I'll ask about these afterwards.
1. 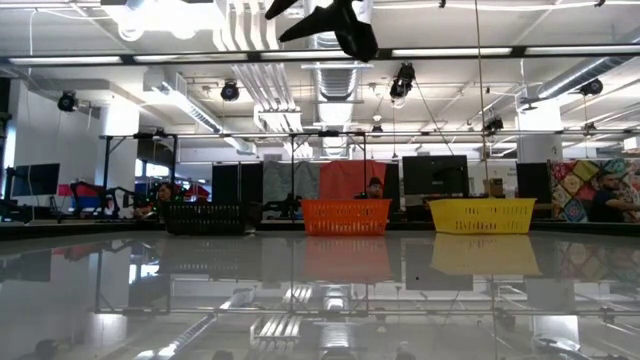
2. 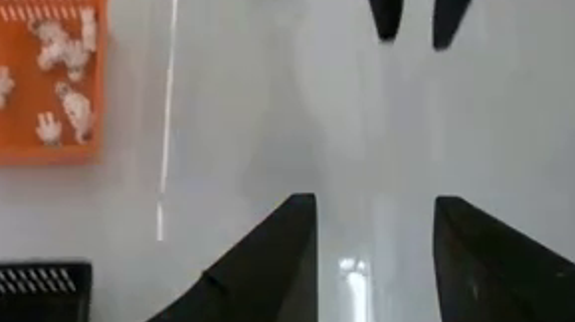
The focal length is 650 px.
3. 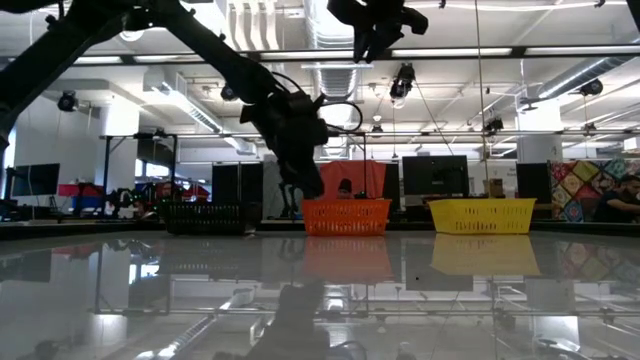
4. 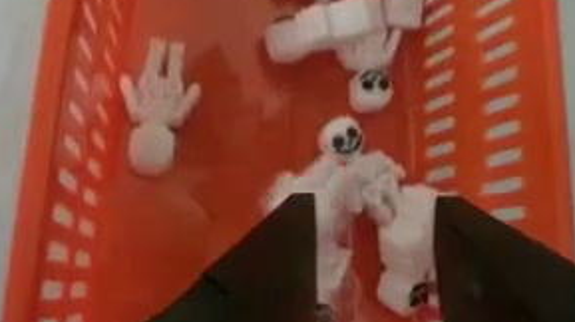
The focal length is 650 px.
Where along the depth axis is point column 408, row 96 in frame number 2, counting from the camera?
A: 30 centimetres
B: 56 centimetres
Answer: B: 56 centimetres
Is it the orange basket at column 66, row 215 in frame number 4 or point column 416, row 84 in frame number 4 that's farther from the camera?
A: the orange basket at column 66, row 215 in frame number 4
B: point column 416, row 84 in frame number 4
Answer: B: point column 416, row 84 in frame number 4
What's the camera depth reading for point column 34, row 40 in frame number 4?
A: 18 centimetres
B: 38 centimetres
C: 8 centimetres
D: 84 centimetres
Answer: A: 18 centimetres
